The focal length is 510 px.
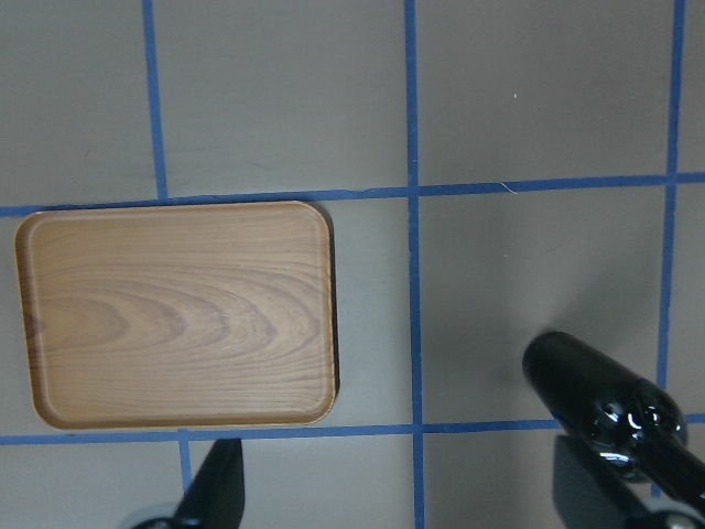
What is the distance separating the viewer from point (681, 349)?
503mm

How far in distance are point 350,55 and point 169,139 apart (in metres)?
0.19

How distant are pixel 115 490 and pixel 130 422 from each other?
0.08 meters

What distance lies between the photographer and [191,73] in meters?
0.48

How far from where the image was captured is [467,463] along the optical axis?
525 mm

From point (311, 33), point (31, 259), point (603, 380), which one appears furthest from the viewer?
point (31, 259)

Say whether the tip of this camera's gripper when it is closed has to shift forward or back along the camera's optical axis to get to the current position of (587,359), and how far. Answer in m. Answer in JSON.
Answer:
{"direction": "forward", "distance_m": 0.259}

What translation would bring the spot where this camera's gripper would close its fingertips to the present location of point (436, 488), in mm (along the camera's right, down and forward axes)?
(72, 173, 369)

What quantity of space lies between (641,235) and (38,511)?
27.02 inches

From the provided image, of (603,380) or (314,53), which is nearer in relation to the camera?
(603,380)

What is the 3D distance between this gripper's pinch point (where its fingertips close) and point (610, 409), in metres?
0.25

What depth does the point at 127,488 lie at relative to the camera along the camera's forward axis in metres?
0.54

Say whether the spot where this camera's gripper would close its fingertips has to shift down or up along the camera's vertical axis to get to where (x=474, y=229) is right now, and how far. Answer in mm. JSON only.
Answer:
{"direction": "up", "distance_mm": 93}

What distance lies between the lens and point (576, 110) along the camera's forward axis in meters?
0.48

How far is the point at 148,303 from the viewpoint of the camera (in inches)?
20.23

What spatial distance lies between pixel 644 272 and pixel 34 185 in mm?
603

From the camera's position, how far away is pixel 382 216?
49.6 centimetres

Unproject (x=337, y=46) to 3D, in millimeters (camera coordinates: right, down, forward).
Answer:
(-17, -205, 477)

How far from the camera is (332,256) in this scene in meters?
0.50

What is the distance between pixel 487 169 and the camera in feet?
1.59

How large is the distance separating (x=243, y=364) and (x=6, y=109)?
339 millimetres

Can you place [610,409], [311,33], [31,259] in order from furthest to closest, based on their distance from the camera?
[31,259], [311,33], [610,409]

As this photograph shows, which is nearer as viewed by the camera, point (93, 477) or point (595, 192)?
point (595, 192)

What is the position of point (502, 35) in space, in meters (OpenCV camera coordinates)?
(0.136, -0.212, 0.470)

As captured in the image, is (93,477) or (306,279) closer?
(306,279)

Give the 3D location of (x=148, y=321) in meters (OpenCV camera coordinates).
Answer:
(-0.209, 0.055, 0.516)

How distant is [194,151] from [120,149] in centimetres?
7.2
